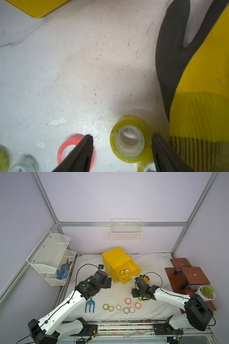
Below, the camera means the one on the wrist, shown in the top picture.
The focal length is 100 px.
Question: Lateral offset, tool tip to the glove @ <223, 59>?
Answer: right by 8.5 centimeters

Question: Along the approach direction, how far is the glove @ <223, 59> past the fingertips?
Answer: 1.8 centimeters

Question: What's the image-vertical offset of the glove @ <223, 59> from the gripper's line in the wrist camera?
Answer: up by 6.9 centimeters

